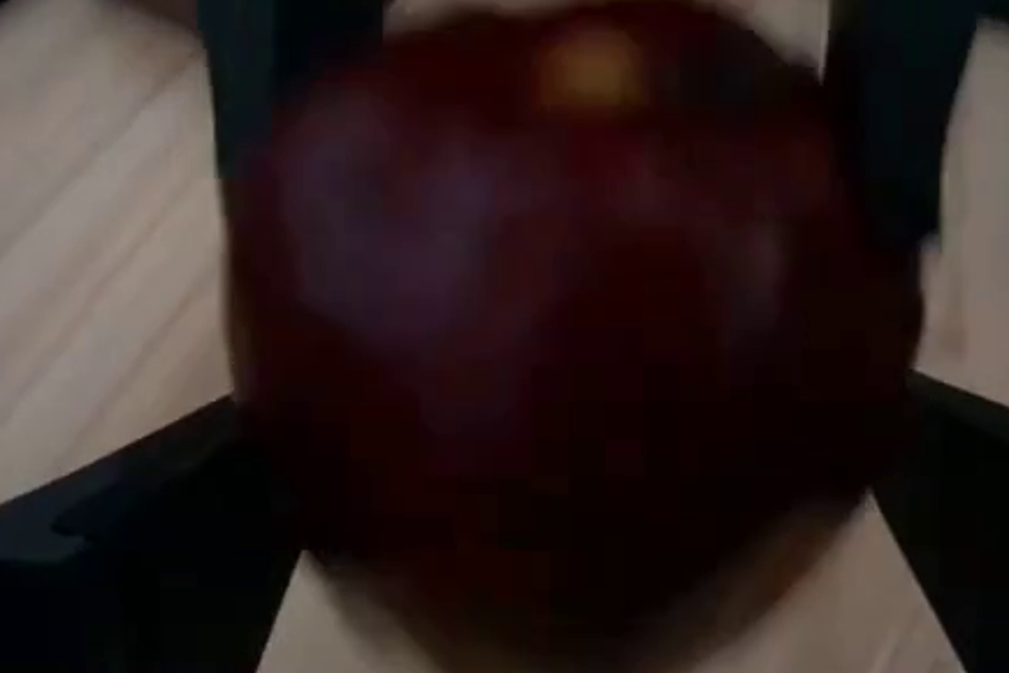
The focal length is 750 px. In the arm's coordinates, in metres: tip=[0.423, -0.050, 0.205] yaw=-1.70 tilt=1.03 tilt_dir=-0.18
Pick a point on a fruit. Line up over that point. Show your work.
Fruit: at (574, 307)
Going straight down, the gripper lands at: (606, 400)
Gap right in the image ≈ -0.011 m
Gap up in the image ≈ -0.020 m, ignoring height (the point only appears above the landing spot because of the viewpoint)
Image right, in the arm's axes = (cos(yaw), sin(yaw)) = (cos(-1.70), sin(-1.70)) = (-0.129, -0.992)
Image up, in the arm's axes = (-sin(yaw), cos(yaw)) = (0.992, -0.129)
Move = gap right * image right + gap up * image up = -0.011 * (-0.129, -0.992) + (-0.020) * (0.992, -0.129) = (-0.018, 0.013) m
Target = tip + move = (0.423, -0.050) + (-0.018, 0.013) = (0.405, -0.037) m
Length of the move = sqrt((-0.018)^2 + 0.013^2) = 0.022 m
Lined up before the move (within 0.02 m)? 0.022 >= 0.02, so no
